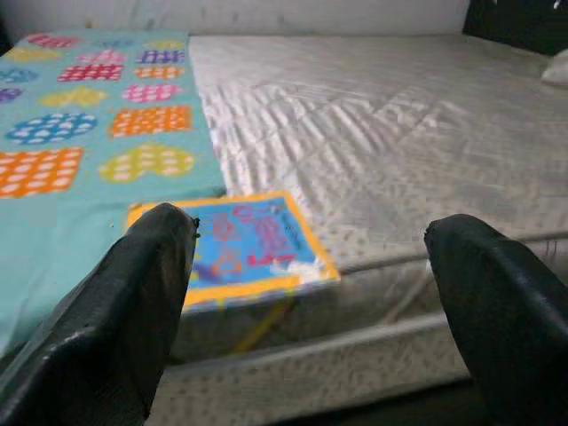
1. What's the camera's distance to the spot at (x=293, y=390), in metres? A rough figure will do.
about 0.38m
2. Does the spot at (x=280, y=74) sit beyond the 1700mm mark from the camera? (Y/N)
N
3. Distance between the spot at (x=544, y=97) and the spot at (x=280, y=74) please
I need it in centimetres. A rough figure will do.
about 65cm
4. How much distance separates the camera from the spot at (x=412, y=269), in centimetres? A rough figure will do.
about 36cm
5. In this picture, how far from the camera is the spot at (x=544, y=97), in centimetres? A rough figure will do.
about 87cm
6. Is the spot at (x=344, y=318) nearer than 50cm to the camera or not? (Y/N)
Y
